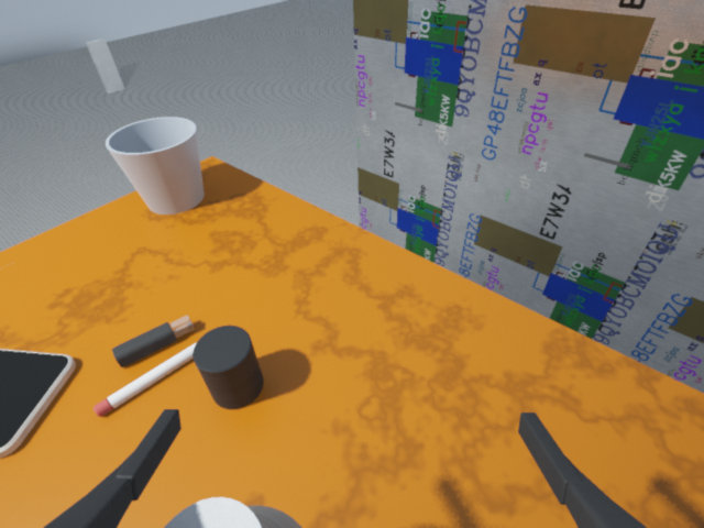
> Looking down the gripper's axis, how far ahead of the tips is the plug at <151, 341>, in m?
~0.164 m
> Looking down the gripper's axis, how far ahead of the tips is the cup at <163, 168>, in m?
~0.304 m
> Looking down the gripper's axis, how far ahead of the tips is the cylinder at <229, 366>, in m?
~0.108 m
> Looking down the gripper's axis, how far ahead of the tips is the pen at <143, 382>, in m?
~0.139 m
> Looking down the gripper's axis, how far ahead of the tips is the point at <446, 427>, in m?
~0.111 m
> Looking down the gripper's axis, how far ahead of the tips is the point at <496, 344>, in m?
~0.167 m
